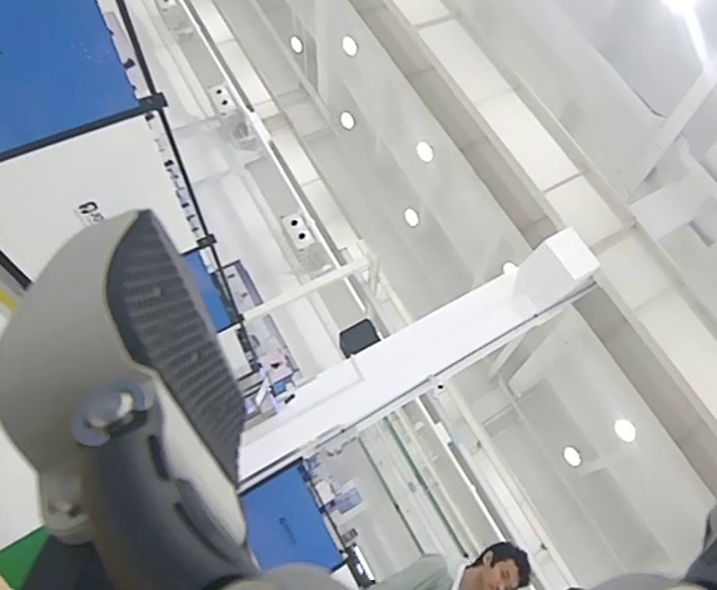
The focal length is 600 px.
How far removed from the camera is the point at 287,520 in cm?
600.2

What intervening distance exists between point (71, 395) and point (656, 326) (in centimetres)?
537.7

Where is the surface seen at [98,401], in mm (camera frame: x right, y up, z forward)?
(-35, -14, 88)

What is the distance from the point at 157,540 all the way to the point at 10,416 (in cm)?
2.9

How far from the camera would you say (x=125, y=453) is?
3.32 inches

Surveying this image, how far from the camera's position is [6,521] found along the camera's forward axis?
95.04 inches

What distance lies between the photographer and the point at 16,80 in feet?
8.177

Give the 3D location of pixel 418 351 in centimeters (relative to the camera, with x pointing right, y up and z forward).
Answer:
(57.8, -54.5, 579.0)

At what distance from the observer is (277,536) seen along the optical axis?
596.2 cm

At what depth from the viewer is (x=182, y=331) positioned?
0.347 feet

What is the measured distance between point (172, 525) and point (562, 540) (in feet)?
24.447

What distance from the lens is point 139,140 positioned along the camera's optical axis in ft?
9.888

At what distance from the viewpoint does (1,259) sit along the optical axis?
3296 mm

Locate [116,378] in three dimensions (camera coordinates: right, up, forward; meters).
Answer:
(-0.034, -0.011, 0.092)

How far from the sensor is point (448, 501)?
7359 mm
